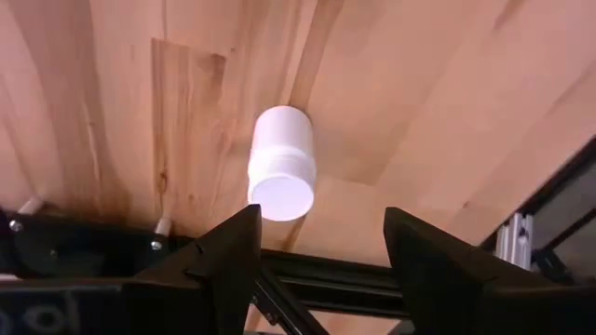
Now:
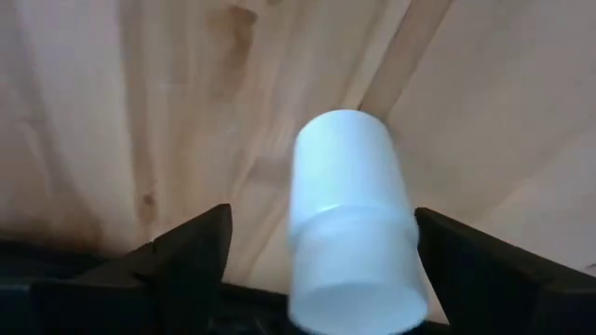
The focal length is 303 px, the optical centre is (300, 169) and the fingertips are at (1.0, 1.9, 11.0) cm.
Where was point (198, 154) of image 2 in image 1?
[196, 141]
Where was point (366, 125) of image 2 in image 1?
[291, 113]
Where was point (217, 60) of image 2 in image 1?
[205, 84]
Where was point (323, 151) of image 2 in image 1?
[266, 127]
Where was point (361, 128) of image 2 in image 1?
[287, 114]
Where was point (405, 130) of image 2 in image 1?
[319, 116]
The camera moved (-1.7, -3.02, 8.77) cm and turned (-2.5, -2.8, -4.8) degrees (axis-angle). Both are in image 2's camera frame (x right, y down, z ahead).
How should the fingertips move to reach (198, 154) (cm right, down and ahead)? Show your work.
In image 1: (196, 141)
Lens distortion: small
Without the rotation = (196, 141) rotated by (2.5, 2.8, 4.8) degrees = (215, 120)
Disparity in y = 120 − 154 = -34 px
Pixels from centre = 120 − 169 = -49 px
Depth = (focal length × move down − pixels from centre × move ahead) ÷ disparity = (303 × (-3.02) − (-49) × 8.77) ÷ (-34) = (-915.06 − (-429.73)) ÷ (-34) = -485.33 ÷ (-34) = 14.3 cm
Right of the camera = (x − centre x) × depth ÷ focal length = (198 − 300) × 14.3 ÷ 303 = -4.8 cm
Down from the camera = (y − centre y) × depth ÷ focal length = (154 − 169) × 14.3 ÷ 303 = -0.7 cm
Offset = (right, down, depth) − fingertips = (-4.8, -0.7, 14.3) − (1.0, 1.9, 11.0) = (-5.8, -2.6, 3.3) cm
If I closed now, would that point be between the fingertips? no
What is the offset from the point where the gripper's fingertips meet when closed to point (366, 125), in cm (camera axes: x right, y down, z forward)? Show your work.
In image 1: (291, 113)
Lens distortion: small
Without the rotation = (291, 113) rotated by (2.5, 2.8, 4.8) degrees = (311, 99)
Disparity in x = 311 − 366 = -55 px
Pixels from centre = 311 − 300 = 11 px
Depth = (focal length × move right − pixels from centre × move ahead) ÷ disparity = (303 × (-1.7) − 11 × 8.77) ÷ (-55) = (-515.1 − 96.47) ÷ (-55) = -611.57 ÷ (-55) = 11.1 cm
Right of the camera = (x − centre x) × depth ÷ focal length = (366 − 300) × 11.1 ÷ 303 = 2.4 cm
Down from the camera = (y − centre y) × depth ÷ focal length = (125 − 169) × 11.1 ÷ 303 = -1.6 cm
Offset = (right, down, depth) − fingertips = (2.4, -1.6, 11.1) − (1.0, 1.9, 11.0) = (1.4, -3.5, 0.1) cm
If I closed now, would that point be between the fingertips? no
